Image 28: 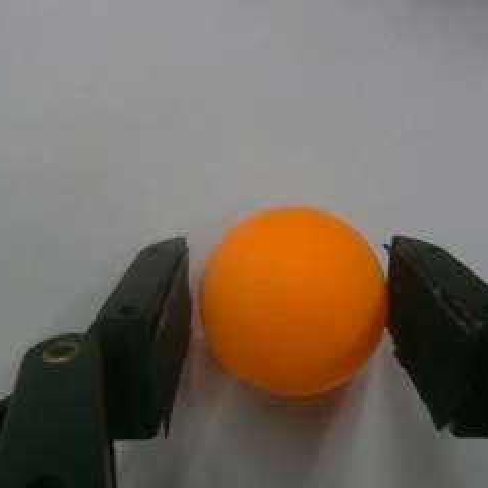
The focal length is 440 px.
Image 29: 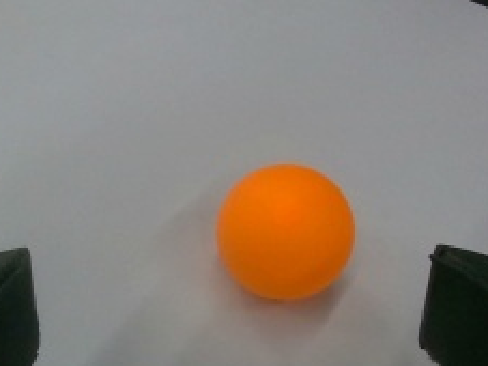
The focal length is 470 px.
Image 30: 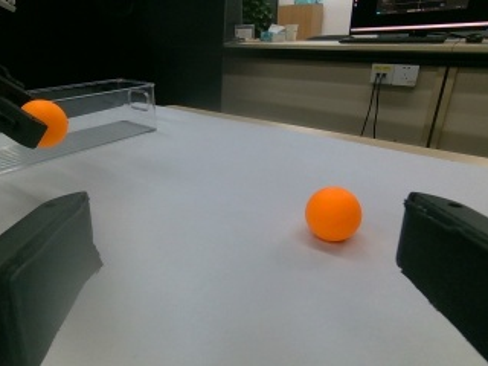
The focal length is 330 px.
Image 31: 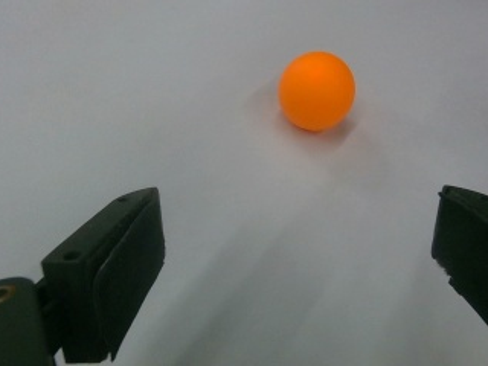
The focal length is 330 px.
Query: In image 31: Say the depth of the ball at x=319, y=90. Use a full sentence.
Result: The ball at x=319, y=90 has a depth from the camera of 6 inches.
